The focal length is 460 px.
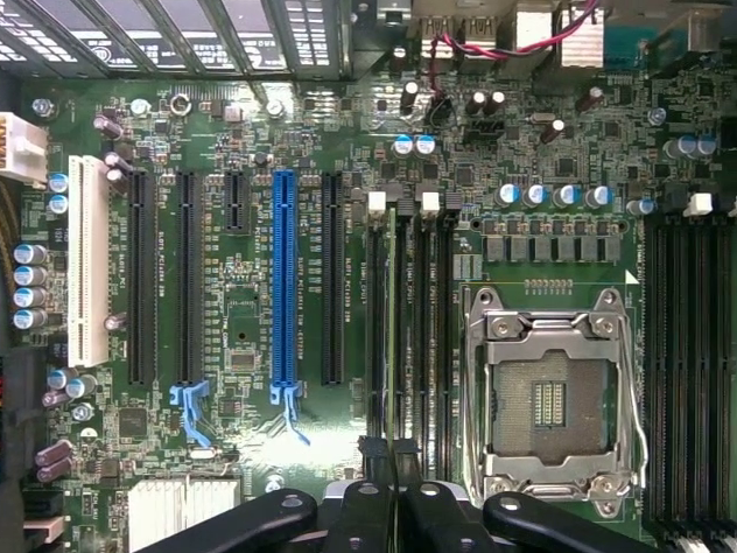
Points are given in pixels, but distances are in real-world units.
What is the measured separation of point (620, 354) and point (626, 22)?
0.141 meters

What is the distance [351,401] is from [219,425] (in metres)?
0.059

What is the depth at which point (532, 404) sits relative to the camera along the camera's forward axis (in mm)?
204

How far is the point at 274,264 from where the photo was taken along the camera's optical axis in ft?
0.650

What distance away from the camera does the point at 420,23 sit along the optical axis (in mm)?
190

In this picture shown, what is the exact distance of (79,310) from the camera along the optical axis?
187mm

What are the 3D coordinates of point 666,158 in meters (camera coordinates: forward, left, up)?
(0.211, -0.137, 0.055)

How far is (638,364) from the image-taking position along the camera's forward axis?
0.683 feet

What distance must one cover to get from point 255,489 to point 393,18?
20.8 cm

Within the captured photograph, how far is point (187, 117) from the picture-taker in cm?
20.3

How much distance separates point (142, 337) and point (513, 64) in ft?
0.647

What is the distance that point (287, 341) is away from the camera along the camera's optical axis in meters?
0.196

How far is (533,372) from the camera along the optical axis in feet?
0.669

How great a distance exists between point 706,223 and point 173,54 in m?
0.239

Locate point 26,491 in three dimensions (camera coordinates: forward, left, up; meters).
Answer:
(0.195, 0.149, -0.094)

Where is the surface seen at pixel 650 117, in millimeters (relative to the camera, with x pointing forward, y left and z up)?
(210, -129, 73)

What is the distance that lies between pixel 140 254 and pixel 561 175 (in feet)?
0.624

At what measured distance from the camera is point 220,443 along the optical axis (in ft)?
0.662
